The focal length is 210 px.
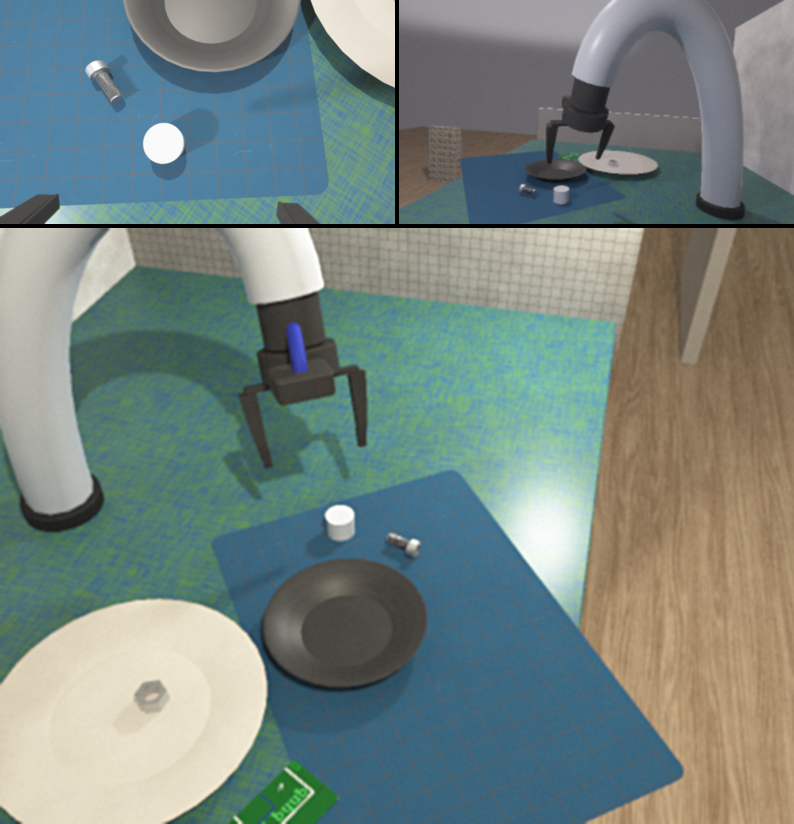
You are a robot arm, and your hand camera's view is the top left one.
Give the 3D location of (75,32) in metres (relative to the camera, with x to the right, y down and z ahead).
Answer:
(-0.117, -0.077, 0.202)

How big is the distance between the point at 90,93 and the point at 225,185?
0.147 meters

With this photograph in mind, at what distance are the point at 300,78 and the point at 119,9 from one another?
0.188m

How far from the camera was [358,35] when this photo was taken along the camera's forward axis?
0.628 ft

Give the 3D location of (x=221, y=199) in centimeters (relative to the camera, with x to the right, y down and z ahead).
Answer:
(2.0, 7.5, 17.8)

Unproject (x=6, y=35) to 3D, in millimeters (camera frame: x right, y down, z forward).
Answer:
(-184, -73, 200)

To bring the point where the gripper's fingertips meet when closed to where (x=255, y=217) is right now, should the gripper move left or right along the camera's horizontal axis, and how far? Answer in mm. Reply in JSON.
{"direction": "right", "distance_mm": 61}

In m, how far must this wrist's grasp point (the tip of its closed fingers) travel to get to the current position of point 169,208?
0.096

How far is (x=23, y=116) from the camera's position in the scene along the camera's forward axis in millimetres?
188

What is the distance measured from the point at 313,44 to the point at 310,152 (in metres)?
0.104

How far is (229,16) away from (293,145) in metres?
0.134

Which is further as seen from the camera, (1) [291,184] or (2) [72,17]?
(2) [72,17]

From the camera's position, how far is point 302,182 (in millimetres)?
180

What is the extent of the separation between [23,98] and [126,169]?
0.380 feet

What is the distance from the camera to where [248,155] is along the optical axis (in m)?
0.184

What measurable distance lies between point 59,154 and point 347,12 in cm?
29.4

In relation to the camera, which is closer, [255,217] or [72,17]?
[255,217]

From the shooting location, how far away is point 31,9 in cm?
20.5

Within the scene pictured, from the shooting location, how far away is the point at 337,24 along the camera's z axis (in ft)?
0.624

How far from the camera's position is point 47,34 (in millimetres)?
201

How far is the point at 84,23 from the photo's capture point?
0.667ft

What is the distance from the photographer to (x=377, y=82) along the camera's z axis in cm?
19.6

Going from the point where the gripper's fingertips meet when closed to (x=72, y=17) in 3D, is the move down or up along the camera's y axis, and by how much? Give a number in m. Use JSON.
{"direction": "up", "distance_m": 0.133}

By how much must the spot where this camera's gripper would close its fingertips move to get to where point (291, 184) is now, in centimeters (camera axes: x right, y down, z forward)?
(9.4, 2.2, 8.9)
